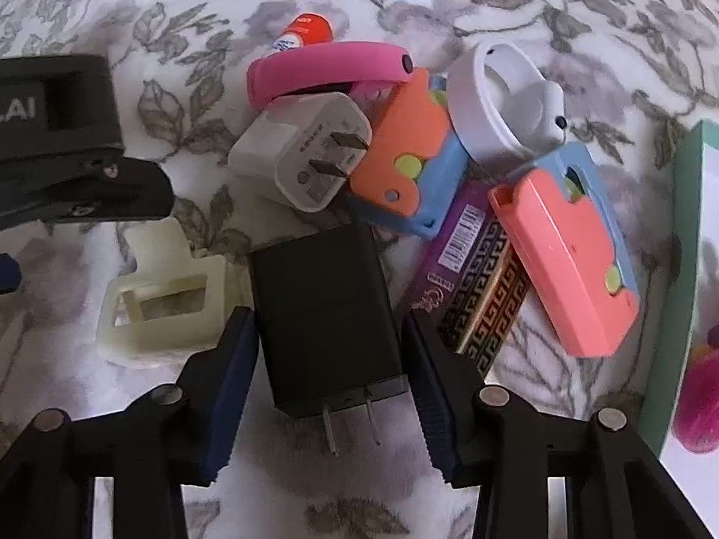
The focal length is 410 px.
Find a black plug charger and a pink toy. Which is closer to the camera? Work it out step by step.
Black plug charger: pixel (323, 310), depth ≈ 11.2 cm
Pink toy: pixel (349, 67), depth ≈ 14.2 cm
Comparison: 11.2 < 14.2
Closer: black plug charger
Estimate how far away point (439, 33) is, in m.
0.205
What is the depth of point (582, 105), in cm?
17.3
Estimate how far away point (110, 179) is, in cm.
9.0
